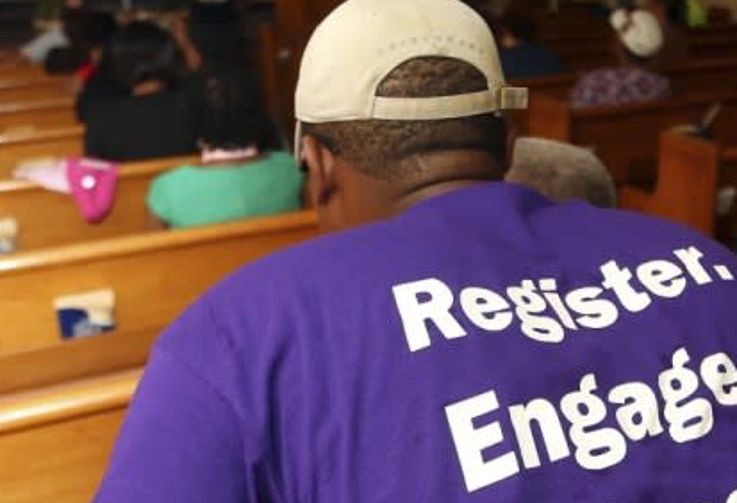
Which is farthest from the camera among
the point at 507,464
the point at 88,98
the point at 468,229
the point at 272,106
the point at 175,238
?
the point at 272,106

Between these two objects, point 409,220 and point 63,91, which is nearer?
point 409,220

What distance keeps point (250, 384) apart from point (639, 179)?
11.5ft

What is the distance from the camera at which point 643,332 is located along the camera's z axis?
807mm

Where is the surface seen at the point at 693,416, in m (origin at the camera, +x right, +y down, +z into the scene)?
(0.26, 0.13, 0.78)

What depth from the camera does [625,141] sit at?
12.9 ft

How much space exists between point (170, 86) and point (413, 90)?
271 centimetres

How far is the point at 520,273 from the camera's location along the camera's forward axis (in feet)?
2.67

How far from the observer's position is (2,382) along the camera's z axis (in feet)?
7.08

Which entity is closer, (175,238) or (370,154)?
(370,154)

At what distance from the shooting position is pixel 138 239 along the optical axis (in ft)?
7.75

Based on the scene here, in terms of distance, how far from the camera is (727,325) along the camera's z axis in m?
0.85

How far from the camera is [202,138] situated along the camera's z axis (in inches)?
108

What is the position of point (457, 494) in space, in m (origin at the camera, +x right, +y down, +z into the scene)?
(0.06, 0.18, 0.70)

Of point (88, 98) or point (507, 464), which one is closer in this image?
point (507, 464)

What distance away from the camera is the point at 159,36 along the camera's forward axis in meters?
3.53

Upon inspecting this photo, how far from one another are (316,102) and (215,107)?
174 cm

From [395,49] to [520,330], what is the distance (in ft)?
1.03

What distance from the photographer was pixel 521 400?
0.74 metres

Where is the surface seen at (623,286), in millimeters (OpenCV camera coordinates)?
(222, 30, 838)

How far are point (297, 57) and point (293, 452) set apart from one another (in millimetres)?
6995

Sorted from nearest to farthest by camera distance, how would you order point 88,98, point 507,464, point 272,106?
point 507,464
point 88,98
point 272,106

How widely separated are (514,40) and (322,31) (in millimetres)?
4379
